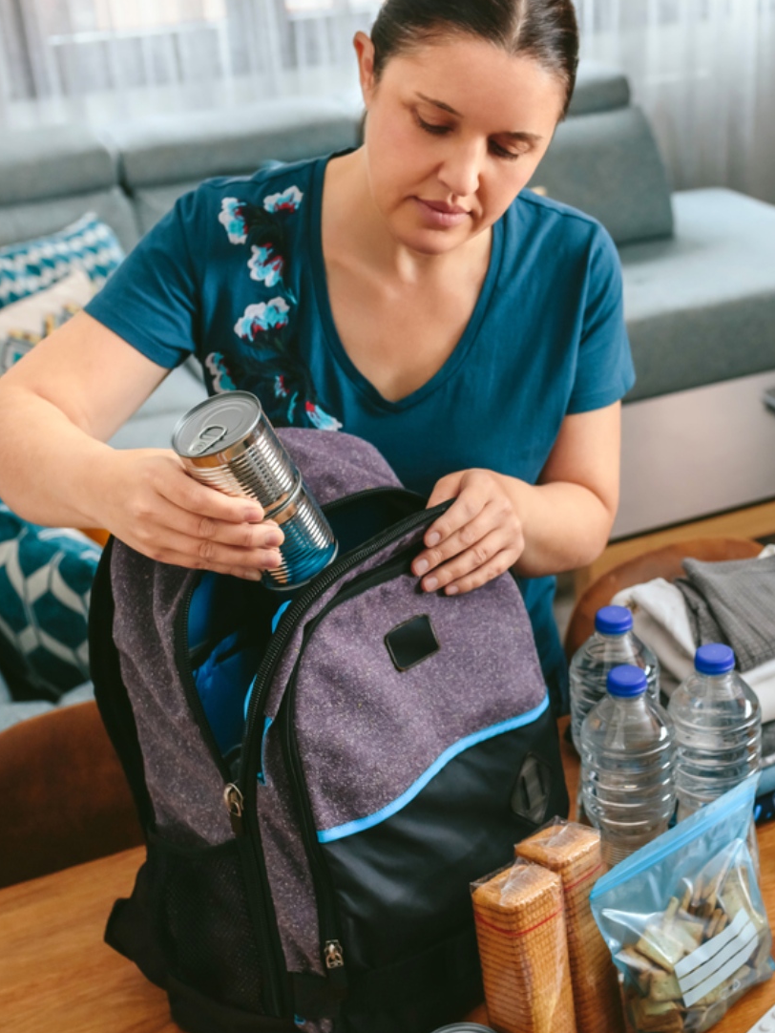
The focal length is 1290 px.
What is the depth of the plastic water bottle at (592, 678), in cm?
109.6
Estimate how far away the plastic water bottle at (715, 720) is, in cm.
104.6
